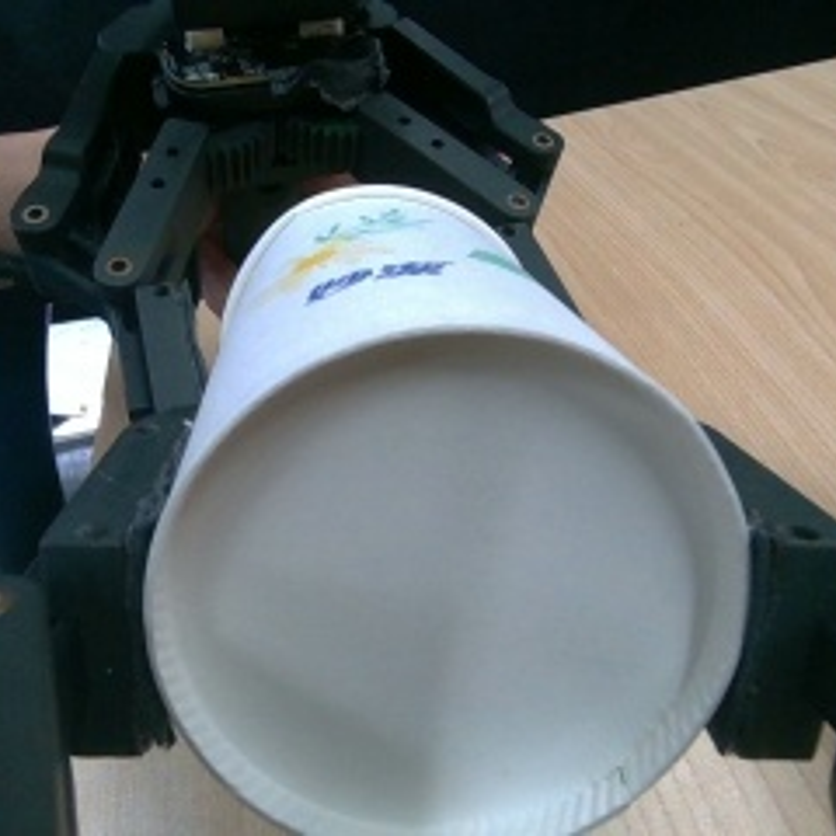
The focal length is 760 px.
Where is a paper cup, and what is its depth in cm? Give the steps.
Pixel: (444, 576)
Edge pixels: (185, 456), (740, 630)
Apparent span = √((740 − 185)² + (630 − 456)²) = 582 px
True span ≈ 5.6 cm
Depth = focal length × true span ÷ apparent span = 760 × 5.6 ÷ 582 = 7.3 cm
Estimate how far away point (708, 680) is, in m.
0.075
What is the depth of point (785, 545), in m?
0.073
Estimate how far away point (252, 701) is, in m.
0.074
